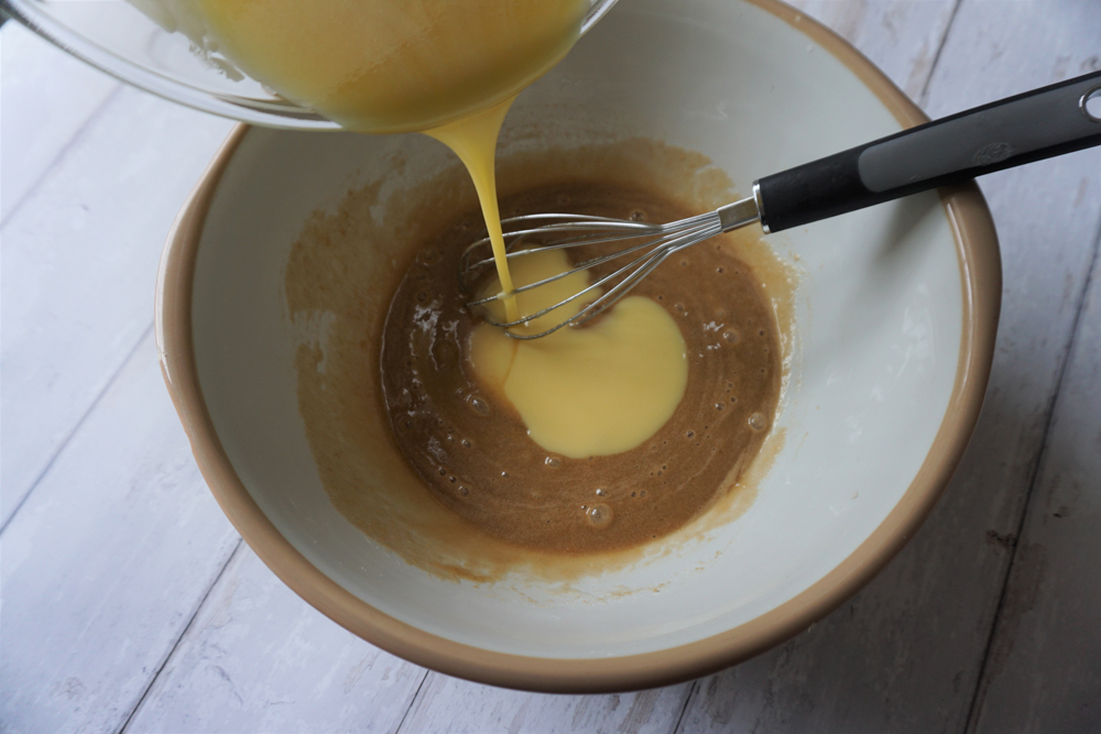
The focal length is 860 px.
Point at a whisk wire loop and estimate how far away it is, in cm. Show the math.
Pixel: (590, 236)
Opposite edges: (465, 282), (722, 229)
Apparent size = sqrt((722 - 465)^2 + (282 - 229)^2) = 262 px
Physical size ≈ 10.0 cm
Distance from the camera = focal length * physical size / apparent size = 860 * 10.0 / 262 = 32.8 cm
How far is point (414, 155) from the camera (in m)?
0.32
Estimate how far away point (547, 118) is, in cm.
33.1
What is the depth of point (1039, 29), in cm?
33.3
